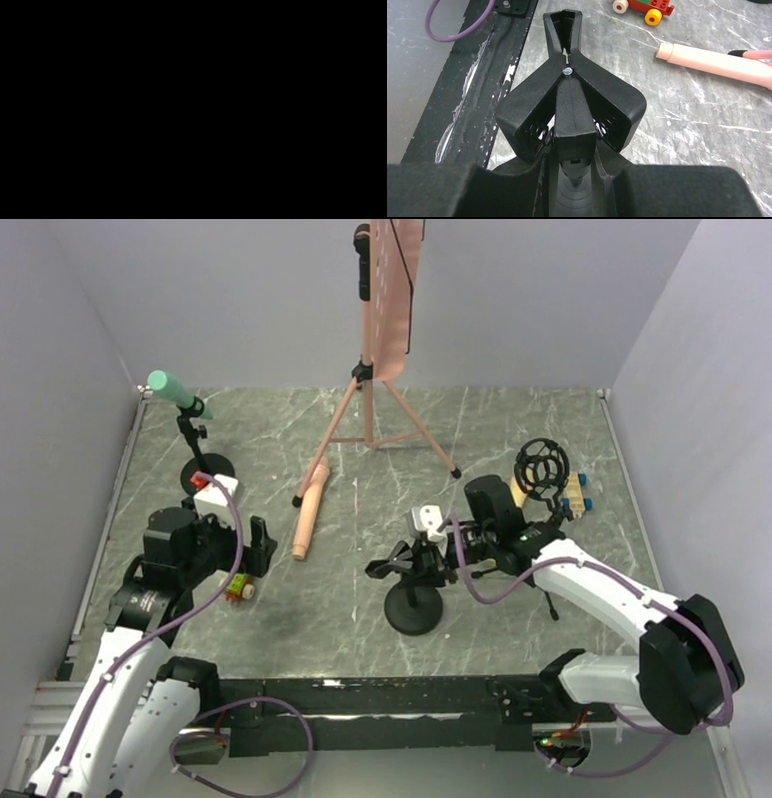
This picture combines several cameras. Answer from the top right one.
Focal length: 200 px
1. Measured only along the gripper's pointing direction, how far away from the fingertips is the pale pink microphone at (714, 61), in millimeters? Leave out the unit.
171
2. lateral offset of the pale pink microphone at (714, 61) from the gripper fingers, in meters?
right: 0.210
